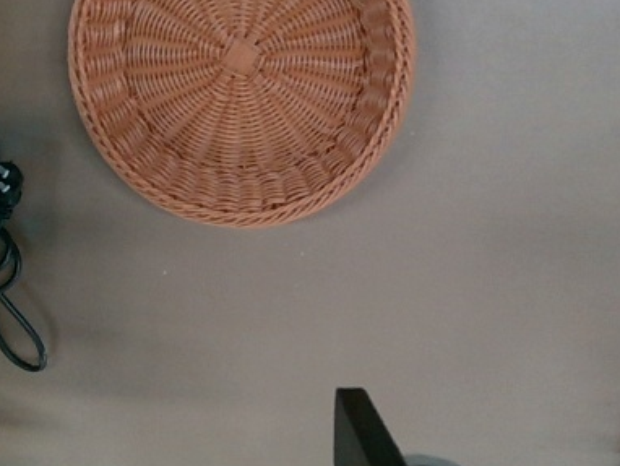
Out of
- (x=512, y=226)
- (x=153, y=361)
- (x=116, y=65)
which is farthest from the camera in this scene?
(x=153, y=361)

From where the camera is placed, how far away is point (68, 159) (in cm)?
59.7

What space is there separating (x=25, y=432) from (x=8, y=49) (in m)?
0.425

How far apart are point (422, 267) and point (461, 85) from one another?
0.588 ft

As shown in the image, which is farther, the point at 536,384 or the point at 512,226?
the point at 536,384

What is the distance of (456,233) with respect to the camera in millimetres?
627

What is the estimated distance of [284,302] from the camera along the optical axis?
64.9cm

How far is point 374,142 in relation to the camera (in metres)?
0.538

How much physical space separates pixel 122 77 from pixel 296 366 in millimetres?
342

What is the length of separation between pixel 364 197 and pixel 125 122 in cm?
23.6

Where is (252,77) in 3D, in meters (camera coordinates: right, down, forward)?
(-0.052, -0.141, 0.558)

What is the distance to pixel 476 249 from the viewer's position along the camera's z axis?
2.076 ft

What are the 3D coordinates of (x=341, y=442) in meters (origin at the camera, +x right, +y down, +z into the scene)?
(0.007, 0.047, 0.146)

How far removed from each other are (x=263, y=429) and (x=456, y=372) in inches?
8.38

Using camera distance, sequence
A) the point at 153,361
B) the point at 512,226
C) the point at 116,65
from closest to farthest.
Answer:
1. the point at 116,65
2. the point at 512,226
3. the point at 153,361

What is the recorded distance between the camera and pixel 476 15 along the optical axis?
0.561 meters

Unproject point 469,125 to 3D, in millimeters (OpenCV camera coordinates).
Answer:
(146, -100, 593)

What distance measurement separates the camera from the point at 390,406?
27.13 inches

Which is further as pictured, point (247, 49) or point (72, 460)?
point (72, 460)

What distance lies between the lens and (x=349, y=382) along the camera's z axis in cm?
68.0

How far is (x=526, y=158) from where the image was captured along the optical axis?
0.604 m

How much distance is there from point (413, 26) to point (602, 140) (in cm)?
22.1
